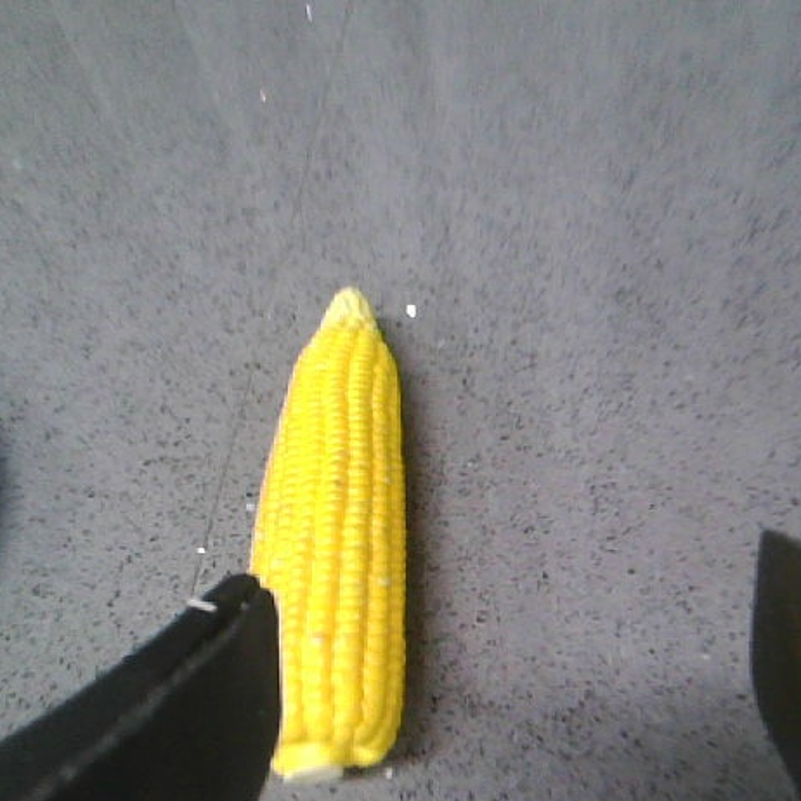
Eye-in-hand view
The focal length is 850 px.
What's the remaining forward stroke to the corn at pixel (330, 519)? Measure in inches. 5
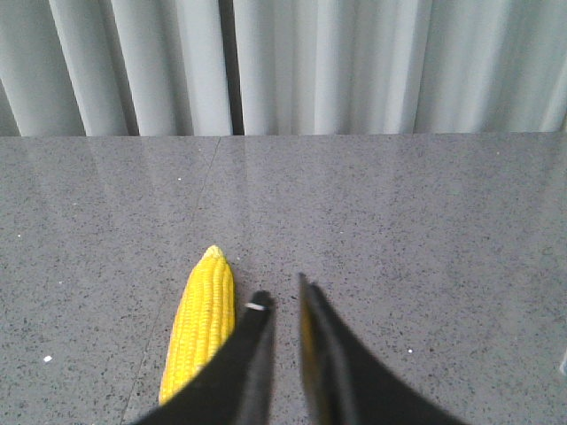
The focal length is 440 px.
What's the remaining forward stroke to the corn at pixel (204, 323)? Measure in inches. 7
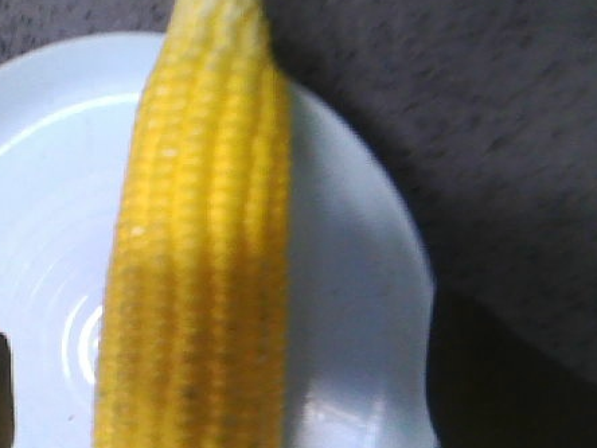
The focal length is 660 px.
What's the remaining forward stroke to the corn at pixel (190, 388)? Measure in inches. 1
